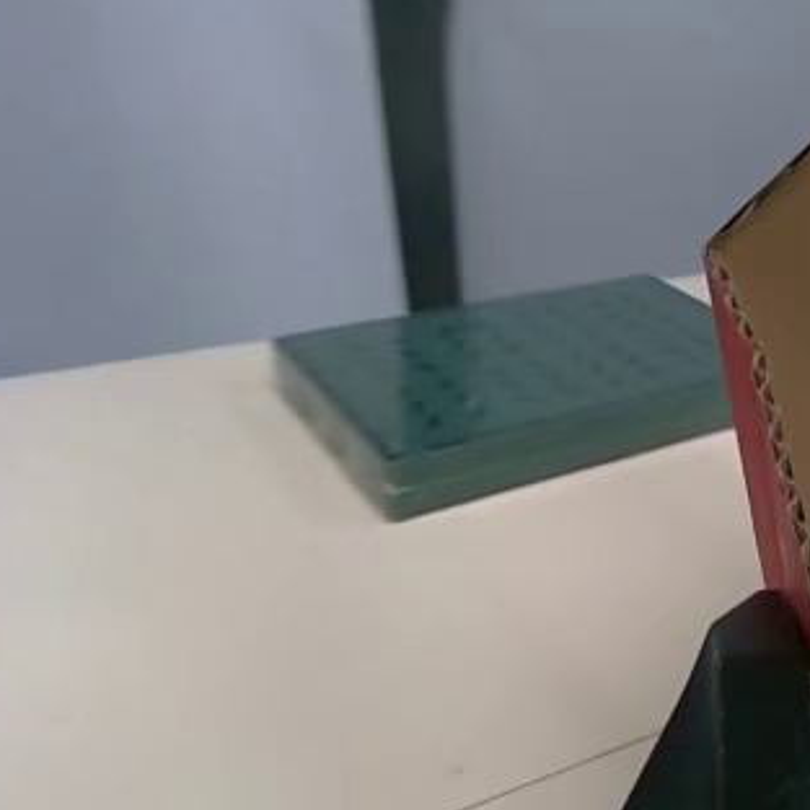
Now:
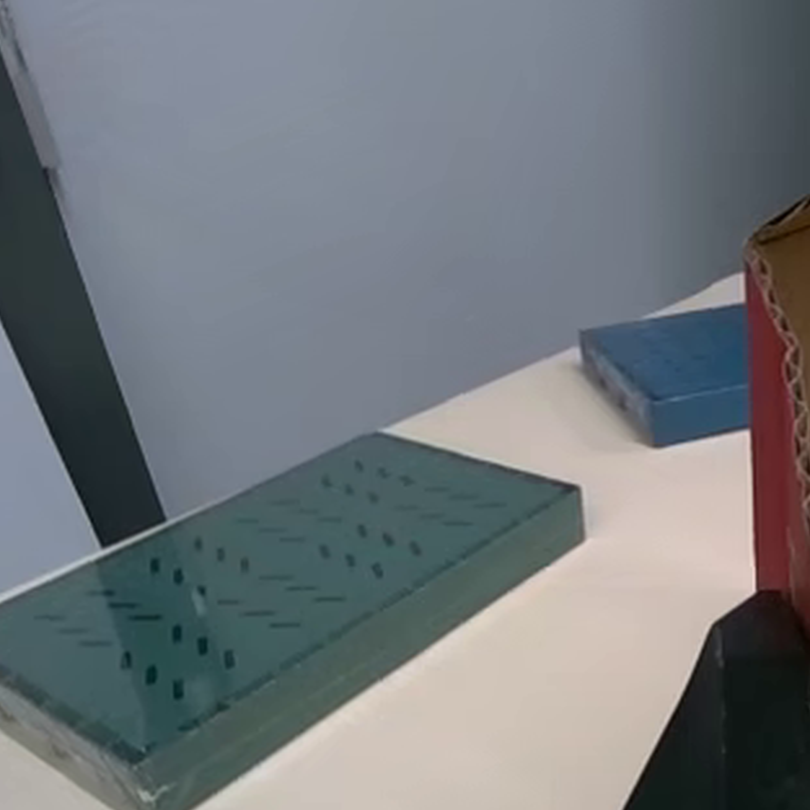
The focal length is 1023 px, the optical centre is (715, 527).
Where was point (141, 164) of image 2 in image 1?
[521, 1]
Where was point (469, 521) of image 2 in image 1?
[703, 361]
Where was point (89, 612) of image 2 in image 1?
[386, 351]
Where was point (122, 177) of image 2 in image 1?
[504, 10]
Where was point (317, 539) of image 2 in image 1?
[574, 344]
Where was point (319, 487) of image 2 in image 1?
[590, 307]
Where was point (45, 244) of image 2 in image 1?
[430, 55]
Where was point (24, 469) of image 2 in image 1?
[369, 242]
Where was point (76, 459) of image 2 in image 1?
[409, 245]
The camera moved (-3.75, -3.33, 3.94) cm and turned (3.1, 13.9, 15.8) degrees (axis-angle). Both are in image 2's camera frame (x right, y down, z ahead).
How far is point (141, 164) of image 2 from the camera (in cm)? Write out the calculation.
Same point in image 1: (521, 1)
Lens distortion: too large to triangulate
Depth ≈ 62.8 cm
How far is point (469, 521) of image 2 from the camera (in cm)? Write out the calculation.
Same point in image 1: (703, 361)
Lens distortion: small
With the camera's turn undone = (703, 361) rotated by (-3.1, -13.9, -15.8) degrees = (414, 456)
Disparity in y = 456 - 521 = -65 px
Pixels from centre = 456 - 527 = -71 px
Depth = (focal length · move down - pixels from centre · move ahead) / disparity = (1023 · (-3.33) - (-71) · 3.94) / (-65) = (-3406.59 - (-279.74)) / (-65) = -3126.85 / (-65) = 48.1 cm
